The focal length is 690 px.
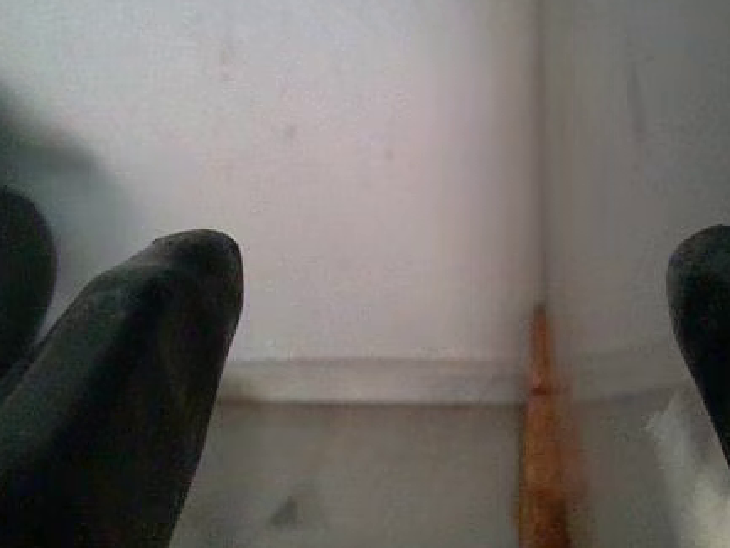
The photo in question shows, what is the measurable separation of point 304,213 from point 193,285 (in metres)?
0.627

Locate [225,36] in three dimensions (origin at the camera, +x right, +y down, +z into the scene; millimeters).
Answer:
(-116, -196, 565)

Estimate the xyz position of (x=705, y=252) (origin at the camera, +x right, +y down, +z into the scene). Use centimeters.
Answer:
(4.6, -0.3, 9.1)

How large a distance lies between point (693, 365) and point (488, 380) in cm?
82.6

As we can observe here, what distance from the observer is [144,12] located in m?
0.556

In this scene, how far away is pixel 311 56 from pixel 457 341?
41.6cm

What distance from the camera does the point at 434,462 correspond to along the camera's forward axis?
2.966 ft

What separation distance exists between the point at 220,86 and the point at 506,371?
51.1 cm

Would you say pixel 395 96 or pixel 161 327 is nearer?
pixel 161 327

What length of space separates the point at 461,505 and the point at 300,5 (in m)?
0.618

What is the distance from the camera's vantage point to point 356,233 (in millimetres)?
722

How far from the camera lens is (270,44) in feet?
1.857

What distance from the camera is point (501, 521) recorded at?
0.840 meters

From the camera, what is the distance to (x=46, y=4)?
0.558 metres

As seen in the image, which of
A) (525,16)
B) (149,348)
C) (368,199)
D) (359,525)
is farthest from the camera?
(359,525)

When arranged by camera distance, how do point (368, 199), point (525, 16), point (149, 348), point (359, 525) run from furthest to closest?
point (359, 525) > point (368, 199) > point (525, 16) > point (149, 348)

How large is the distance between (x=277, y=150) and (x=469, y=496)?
0.496m

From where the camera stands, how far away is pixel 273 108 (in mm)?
614

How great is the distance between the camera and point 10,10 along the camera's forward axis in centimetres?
56.3

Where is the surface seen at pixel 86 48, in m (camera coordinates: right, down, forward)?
(-0.234, -0.190, 0.584)

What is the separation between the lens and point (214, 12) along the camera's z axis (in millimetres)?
551

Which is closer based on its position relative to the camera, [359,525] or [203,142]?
[203,142]

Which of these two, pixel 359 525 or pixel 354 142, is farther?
pixel 359 525
